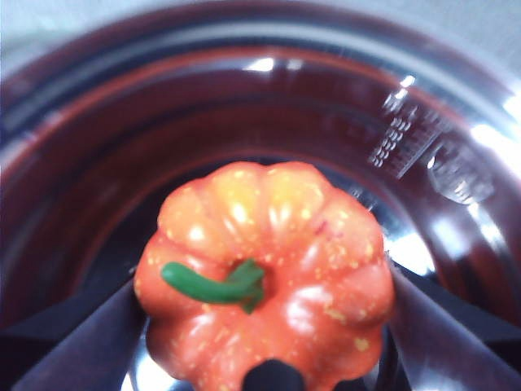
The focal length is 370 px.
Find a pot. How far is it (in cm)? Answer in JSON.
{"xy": [245, 90], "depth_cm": 16.9}
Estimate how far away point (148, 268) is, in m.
0.106
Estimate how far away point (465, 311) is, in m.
0.094
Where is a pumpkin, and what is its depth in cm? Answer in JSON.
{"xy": [269, 270], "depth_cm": 10.3}
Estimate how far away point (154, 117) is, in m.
0.170
